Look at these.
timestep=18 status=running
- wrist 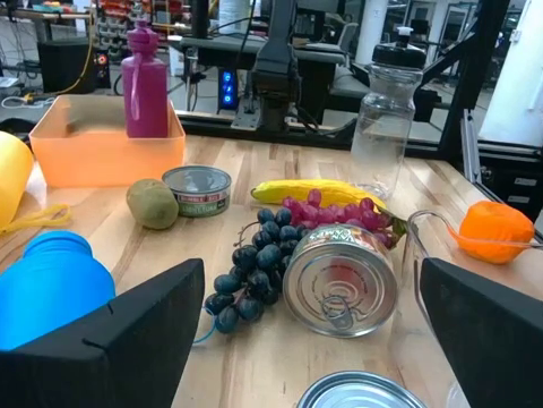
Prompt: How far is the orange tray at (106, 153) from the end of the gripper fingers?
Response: ~17.1 in

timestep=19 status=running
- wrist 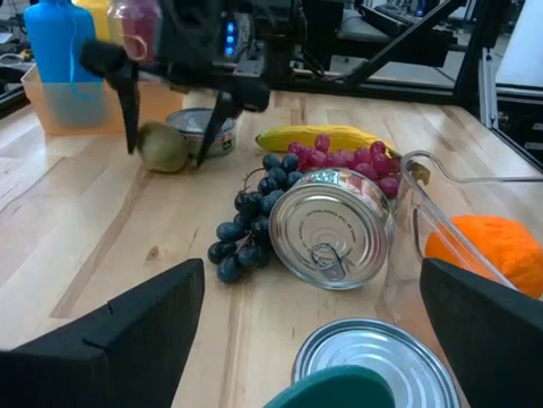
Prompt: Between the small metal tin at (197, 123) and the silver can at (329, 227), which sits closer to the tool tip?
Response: The silver can

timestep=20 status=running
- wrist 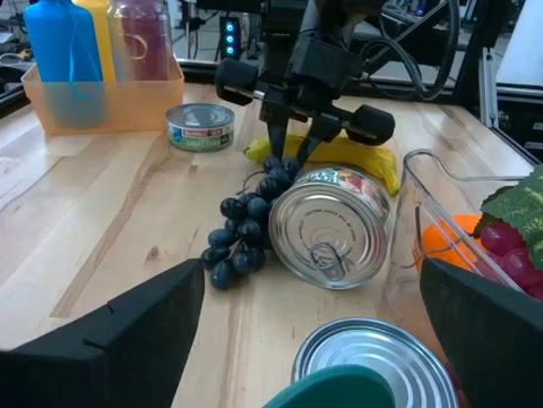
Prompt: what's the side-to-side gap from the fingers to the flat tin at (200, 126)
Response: 4.3 in left

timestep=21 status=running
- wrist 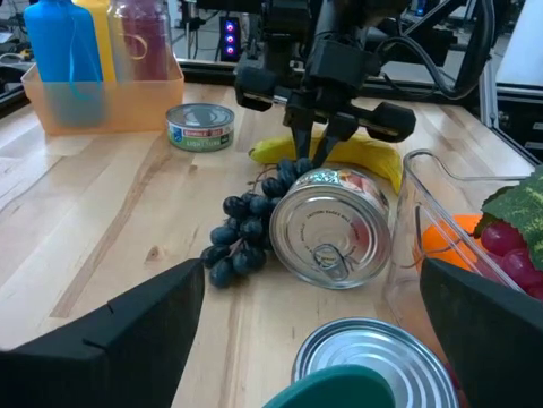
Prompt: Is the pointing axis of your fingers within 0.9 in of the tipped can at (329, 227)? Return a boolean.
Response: False

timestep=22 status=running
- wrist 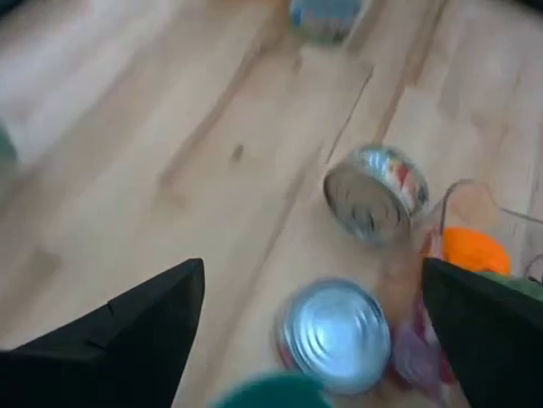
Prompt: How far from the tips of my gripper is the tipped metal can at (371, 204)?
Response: ~7.9 in

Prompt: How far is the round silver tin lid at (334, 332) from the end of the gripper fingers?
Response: ~7.3 in

